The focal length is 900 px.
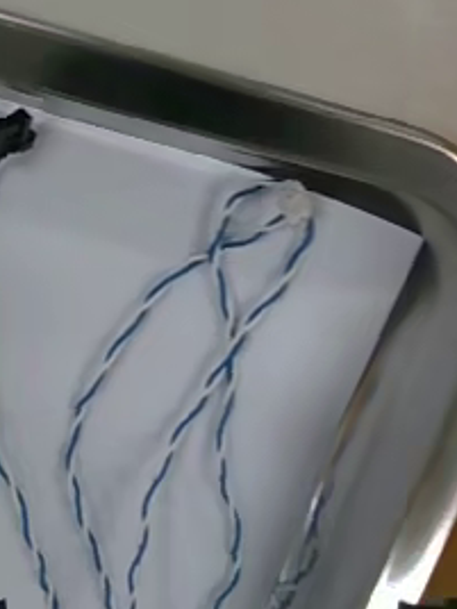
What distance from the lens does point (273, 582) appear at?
0.23m

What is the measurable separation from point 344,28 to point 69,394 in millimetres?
102

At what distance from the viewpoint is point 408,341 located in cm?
19.5

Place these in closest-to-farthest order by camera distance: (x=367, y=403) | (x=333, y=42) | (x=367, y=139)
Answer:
(x=367, y=139) < (x=333, y=42) < (x=367, y=403)

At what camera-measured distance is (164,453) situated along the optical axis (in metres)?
0.22

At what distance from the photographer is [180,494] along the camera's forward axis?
0.22 metres

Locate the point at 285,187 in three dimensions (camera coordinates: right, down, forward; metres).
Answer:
(0.012, -0.024, 0.185)

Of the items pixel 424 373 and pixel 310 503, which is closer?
pixel 424 373

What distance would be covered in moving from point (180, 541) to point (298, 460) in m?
0.04

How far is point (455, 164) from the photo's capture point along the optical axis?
0.16m

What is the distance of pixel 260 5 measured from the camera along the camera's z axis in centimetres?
17.7

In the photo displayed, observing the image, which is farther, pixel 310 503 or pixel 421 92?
pixel 310 503

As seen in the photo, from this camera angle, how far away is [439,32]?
0.18m

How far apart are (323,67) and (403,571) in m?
0.11

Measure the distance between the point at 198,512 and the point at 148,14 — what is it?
118 millimetres

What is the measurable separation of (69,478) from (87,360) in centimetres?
3.2

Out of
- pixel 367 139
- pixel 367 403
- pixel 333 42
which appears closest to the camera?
pixel 367 139

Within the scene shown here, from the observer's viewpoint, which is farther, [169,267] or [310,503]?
[310,503]

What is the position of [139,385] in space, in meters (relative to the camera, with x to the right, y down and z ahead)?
(-0.020, 0.018, 0.209)

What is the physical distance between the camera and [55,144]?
184mm

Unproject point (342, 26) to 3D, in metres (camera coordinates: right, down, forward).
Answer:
(0.023, -0.057, 0.178)

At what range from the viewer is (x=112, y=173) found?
186mm
